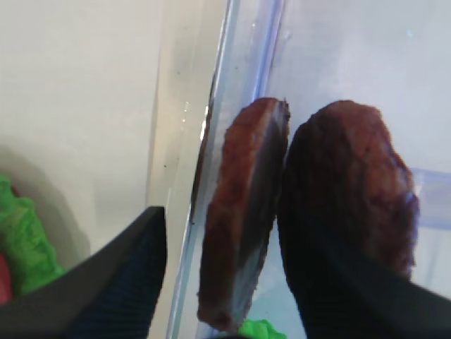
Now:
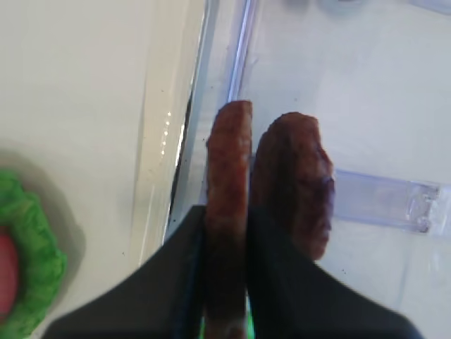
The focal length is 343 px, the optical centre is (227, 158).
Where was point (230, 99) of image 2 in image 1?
[257, 83]
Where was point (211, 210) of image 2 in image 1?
moved
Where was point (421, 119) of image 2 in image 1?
out of view
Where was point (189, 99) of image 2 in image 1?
[211, 85]
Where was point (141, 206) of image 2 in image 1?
hidden
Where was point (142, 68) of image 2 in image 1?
[154, 45]
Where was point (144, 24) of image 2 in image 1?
out of view
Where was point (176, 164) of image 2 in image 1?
[197, 161]
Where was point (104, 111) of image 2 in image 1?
[109, 97]
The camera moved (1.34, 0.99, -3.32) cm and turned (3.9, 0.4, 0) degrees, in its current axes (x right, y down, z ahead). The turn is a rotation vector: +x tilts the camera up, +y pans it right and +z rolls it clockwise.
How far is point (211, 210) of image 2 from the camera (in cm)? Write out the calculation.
Same point in image 1: it moved, so can't triangulate
Depth: about 10.4 cm
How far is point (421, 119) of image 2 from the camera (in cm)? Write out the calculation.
Same point in image 1: out of view, so can't triangulate
Depth: about 23.8 cm
